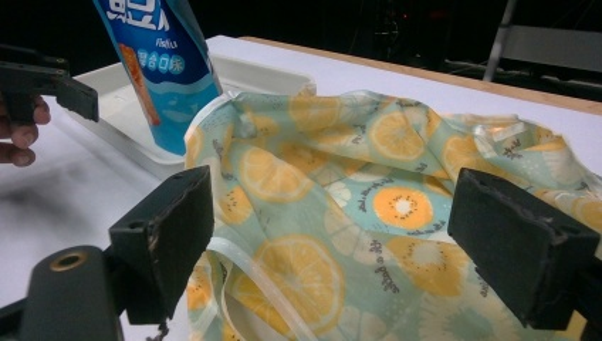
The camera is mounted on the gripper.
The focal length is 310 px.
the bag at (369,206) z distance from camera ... 10 inches
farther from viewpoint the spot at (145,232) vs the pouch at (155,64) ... the pouch at (155,64)
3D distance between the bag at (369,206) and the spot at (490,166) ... 4 inches
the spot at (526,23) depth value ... 58 inches
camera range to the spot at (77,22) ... 30 inches
